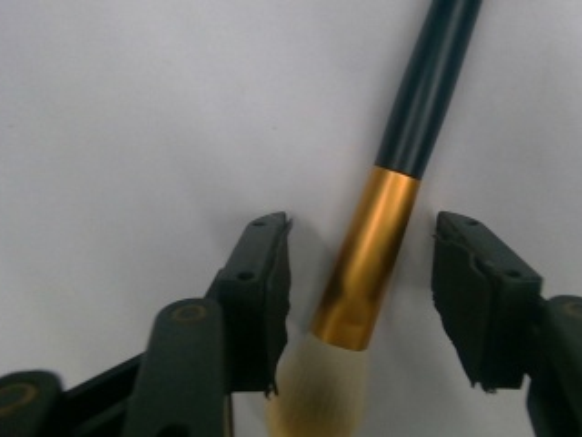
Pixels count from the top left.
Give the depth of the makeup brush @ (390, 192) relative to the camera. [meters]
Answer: 0.094 metres
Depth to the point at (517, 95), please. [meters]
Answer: 0.098 metres
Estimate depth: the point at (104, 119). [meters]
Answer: 0.106 metres
